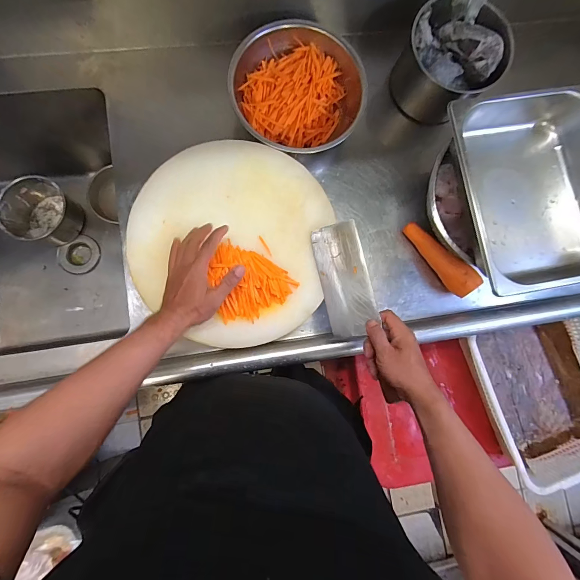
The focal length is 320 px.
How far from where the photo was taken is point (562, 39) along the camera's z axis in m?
0.78

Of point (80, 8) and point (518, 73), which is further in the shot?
point (518, 73)

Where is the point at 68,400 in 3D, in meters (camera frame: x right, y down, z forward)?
(-0.239, 0.119, 0.341)

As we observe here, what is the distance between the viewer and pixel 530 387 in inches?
36.10

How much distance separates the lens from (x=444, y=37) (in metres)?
0.57

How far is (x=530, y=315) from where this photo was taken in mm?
642

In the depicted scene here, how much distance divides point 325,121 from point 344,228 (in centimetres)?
25.2

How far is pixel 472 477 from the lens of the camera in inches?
15.67

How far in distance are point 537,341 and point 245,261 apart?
0.89 metres

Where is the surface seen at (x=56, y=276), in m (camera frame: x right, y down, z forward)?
(-0.673, -0.041, 0.898)

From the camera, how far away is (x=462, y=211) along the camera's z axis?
578 millimetres

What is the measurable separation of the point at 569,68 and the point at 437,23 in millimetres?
447

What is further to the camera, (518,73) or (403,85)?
(518,73)

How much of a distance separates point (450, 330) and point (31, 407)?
657mm

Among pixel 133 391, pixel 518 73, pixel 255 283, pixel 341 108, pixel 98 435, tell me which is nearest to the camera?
pixel 98 435

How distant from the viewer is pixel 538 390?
91.7 cm

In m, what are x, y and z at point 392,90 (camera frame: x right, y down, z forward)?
(0.216, -0.423, 0.673)

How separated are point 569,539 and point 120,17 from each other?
2.06 metres

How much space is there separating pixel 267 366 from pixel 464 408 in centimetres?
65.5

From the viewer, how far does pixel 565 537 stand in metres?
1.26

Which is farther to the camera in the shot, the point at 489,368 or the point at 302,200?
the point at 489,368

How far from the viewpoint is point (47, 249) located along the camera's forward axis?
2.900 feet

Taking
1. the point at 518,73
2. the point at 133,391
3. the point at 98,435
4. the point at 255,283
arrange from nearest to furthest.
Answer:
the point at 98,435 → the point at 133,391 → the point at 255,283 → the point at 518,73
